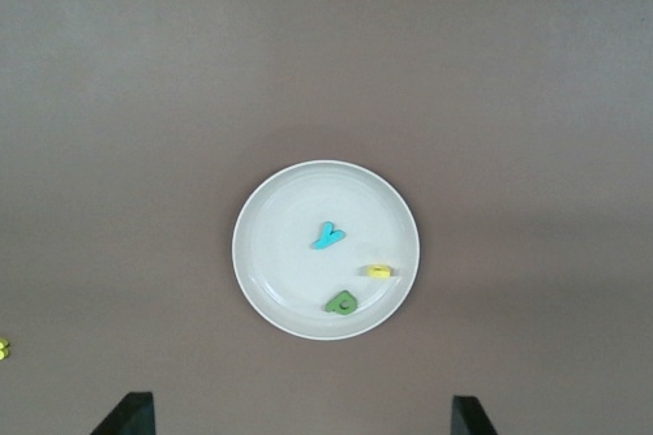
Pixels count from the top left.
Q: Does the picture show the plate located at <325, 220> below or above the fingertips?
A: above
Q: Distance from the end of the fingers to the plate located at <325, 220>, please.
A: roughly 38.8 cm
